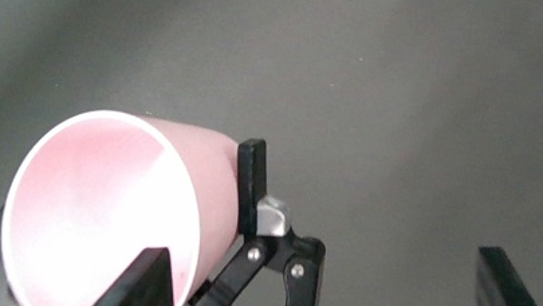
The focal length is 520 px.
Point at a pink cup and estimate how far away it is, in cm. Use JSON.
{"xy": [113, 184], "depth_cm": 25.1}
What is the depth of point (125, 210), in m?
0.254
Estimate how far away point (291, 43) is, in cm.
55.5
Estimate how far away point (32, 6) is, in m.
0.561
